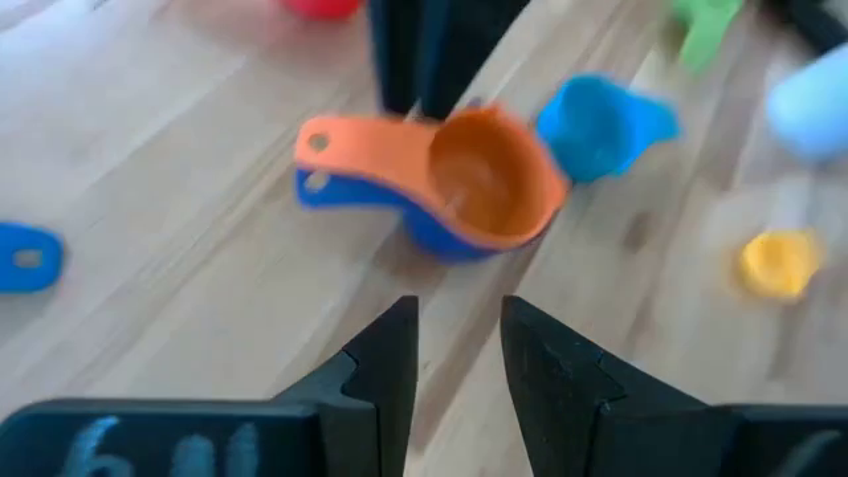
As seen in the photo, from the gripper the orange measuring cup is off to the right.
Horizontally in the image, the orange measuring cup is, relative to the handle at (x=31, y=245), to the right.
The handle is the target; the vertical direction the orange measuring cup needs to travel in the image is down.
